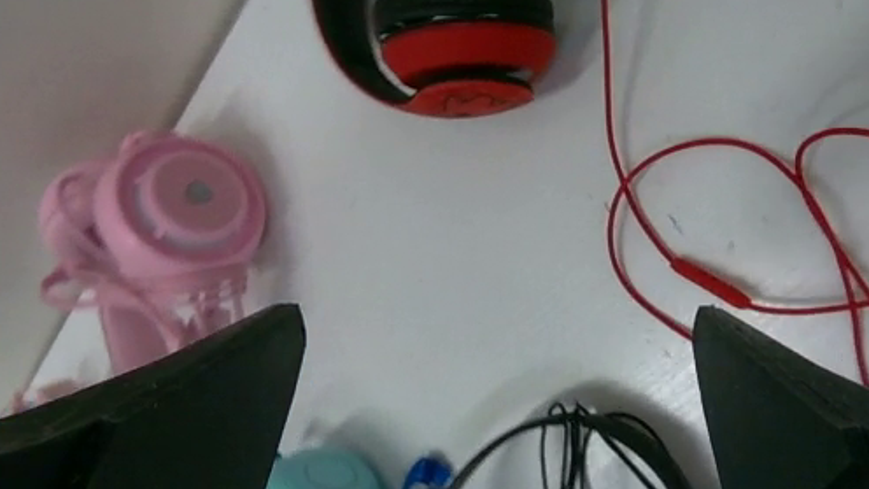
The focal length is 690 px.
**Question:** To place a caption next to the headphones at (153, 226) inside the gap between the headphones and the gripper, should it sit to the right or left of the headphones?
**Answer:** Right.

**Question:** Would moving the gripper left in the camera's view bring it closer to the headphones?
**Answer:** Yes.

